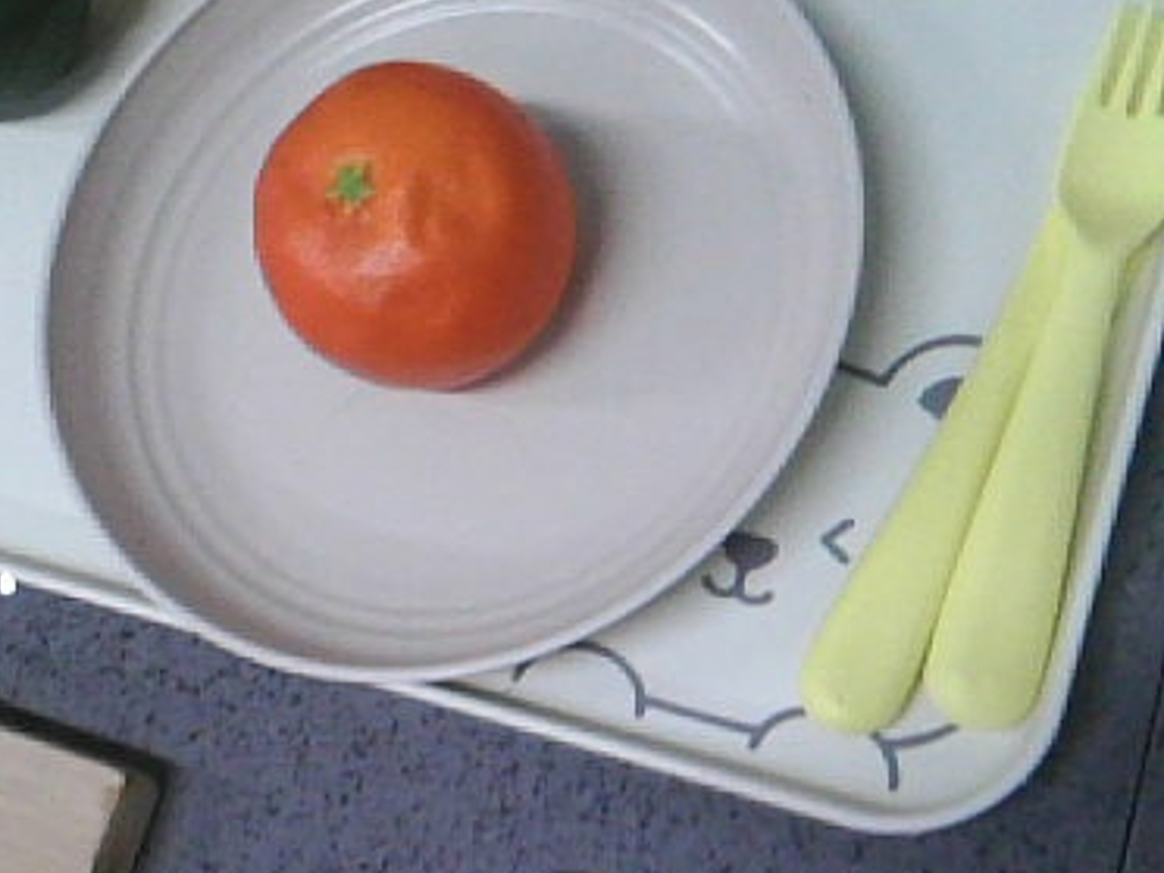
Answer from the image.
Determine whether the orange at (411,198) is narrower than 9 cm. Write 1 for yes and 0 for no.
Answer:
1
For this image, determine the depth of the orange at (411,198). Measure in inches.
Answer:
12.4 in
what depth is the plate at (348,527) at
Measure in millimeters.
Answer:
368 mm
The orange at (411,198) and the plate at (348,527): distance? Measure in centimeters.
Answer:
8.6 cm
